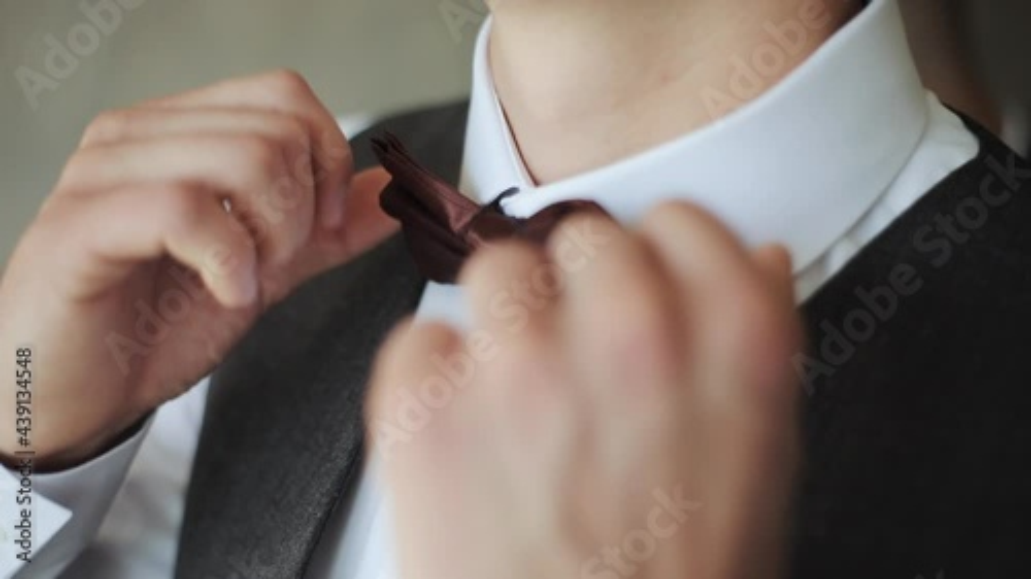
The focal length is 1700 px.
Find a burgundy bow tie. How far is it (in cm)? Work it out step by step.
Pixel: (452, 215)
Edges: (380, 196), (603, 213)
Apparent size = sqrt((603 - 380)^2 + (213 - 196)^2) = 224 px
True size ≈ 7.5 cm
Distance from the camera = focal length * true size / apparent size = 1700 * 7.5 / 224 = 56.9 cm
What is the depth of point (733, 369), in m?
0.434
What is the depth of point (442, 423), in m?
0.437
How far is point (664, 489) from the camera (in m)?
0.430
